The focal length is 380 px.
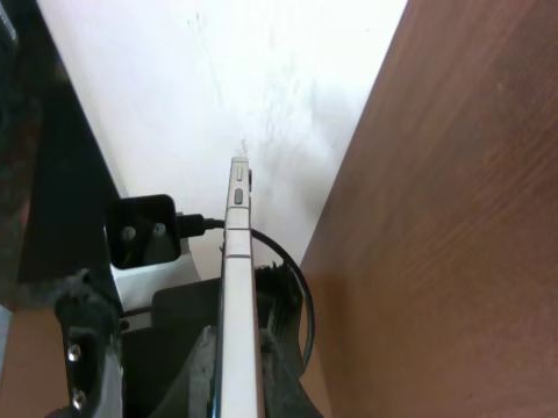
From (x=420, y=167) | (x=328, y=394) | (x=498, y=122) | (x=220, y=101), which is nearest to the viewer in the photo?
(x=498, y=122)

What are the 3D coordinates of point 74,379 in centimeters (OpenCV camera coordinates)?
(-9.3, 7.8, 16.3)

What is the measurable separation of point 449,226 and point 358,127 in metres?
0.239

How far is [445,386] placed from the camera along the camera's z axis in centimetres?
42.9

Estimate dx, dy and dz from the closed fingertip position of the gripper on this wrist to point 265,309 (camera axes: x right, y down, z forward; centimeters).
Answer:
(0.1, 1.9, 10.6)

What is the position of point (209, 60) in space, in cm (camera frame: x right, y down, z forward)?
(-8.2, -17.4, 43.6)

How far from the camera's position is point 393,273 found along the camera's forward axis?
0.522 meters

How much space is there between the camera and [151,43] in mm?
401

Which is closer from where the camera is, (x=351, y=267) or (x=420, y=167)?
(x=420, y=167)

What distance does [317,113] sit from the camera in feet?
1.795

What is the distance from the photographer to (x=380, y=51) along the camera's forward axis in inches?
18.75

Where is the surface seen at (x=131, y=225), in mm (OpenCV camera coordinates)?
(-90, 10, 223)

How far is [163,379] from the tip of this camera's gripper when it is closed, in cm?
12.0

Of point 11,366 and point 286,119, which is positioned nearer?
point 286,119

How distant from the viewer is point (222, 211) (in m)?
0.720

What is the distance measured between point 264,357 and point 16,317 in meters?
1.156

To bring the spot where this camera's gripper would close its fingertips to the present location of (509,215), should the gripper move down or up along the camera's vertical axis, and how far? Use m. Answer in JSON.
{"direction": "up", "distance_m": 0.029}

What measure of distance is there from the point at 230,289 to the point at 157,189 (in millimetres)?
569

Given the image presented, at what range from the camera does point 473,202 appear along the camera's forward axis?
360 mm

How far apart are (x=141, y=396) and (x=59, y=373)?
885 millimetres

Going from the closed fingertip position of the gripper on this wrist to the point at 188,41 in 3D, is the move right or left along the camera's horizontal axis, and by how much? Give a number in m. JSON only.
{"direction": "left", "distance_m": 0.091}

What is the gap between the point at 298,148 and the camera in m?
0.602

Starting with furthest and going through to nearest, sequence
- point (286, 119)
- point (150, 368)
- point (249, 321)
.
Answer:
point (286, 119), point (150, 368), point (249, 321)

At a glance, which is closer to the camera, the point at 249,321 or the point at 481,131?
the point at 249,321

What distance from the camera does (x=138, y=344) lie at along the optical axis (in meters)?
0.196

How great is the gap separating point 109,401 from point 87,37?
1.231 ft
